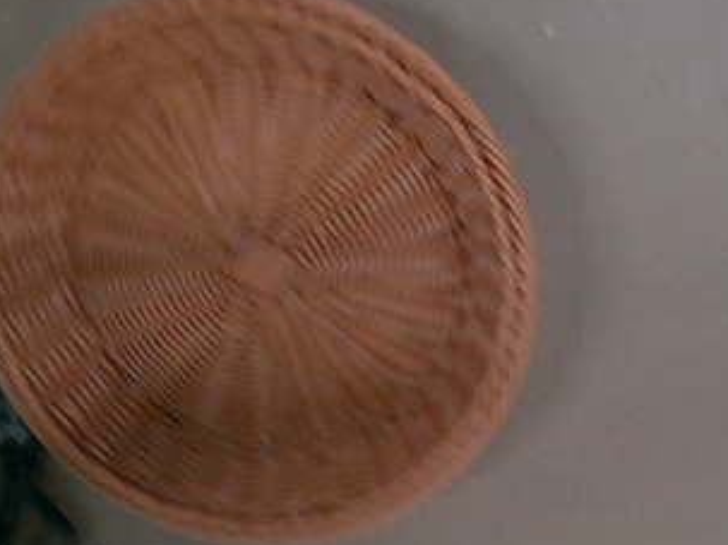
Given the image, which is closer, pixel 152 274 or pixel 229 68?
pixel 229 68

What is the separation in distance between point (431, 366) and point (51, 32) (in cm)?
27.0

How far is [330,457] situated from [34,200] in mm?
209

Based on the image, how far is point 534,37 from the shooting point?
48.7 cm

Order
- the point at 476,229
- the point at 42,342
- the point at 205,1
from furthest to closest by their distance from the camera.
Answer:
the point at 42,342 → the point at 476,229 → the point at 205,1

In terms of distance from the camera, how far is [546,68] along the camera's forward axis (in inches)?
19.29

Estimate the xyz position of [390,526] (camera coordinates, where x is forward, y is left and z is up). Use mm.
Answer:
(569, -17, -156)

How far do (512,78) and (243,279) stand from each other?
18.3 cm

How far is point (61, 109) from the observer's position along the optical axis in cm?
49.0

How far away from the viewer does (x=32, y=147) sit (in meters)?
0.497

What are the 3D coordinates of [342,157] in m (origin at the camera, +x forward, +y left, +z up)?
(0.500, 0.010, 0.060)

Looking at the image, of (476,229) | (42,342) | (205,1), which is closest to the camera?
(205,1)

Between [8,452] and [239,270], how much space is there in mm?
176

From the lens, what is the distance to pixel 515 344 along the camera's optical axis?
0.474 m

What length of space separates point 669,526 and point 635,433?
66 millimetres

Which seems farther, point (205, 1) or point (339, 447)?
point (339, 447)

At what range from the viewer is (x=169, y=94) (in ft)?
1.667

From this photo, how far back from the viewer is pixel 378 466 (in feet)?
1.707

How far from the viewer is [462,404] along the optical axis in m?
0.501

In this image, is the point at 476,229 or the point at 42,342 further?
the point at 42,342

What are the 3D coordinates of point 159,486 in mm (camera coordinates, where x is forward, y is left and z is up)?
(531, 111, -118)

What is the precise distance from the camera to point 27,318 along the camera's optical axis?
0.525 metres

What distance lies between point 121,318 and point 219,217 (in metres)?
0.083
